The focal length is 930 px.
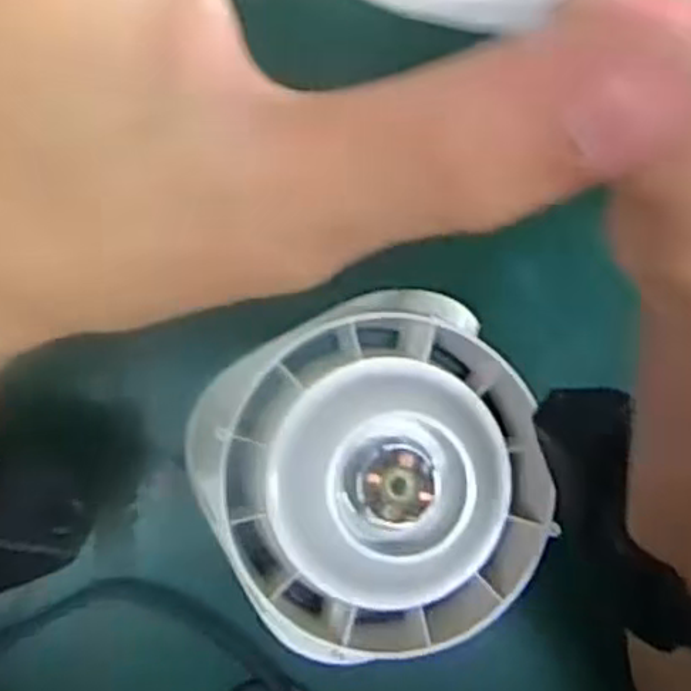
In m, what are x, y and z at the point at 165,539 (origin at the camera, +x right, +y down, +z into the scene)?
(-0.076, 0.081, 0.395)

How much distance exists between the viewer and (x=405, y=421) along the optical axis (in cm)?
35.2

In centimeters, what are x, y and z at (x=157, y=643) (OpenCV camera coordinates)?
(-7.8, 12.3, 38.9)

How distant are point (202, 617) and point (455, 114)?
330 mm

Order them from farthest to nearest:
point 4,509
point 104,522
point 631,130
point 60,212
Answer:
point 104,522 → point 4,509 → point 60,212 → point 631,130

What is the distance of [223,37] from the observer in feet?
0.397

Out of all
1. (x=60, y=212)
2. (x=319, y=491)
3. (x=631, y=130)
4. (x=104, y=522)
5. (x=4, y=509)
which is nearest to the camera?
(x=631, y=130)

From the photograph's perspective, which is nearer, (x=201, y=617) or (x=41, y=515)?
(x=41, y=515)

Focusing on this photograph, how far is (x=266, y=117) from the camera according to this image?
4.70 inches

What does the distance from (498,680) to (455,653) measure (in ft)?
0.075

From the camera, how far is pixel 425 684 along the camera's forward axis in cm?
40.9

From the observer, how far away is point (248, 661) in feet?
1.279

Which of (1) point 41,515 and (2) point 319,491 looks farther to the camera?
(2) point 319,491

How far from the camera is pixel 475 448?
0.356 m

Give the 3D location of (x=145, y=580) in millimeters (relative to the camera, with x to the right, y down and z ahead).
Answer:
(-83, 97, 389)

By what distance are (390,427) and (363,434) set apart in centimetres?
1.1

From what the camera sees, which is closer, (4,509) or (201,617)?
(4,509)

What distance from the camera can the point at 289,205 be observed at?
12.0 centimetres

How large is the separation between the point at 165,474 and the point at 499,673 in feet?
0.562

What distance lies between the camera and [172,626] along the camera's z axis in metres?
0.390

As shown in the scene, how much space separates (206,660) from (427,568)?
0.352 ft

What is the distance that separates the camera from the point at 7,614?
37.6 centimetres

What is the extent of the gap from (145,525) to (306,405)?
0.097m
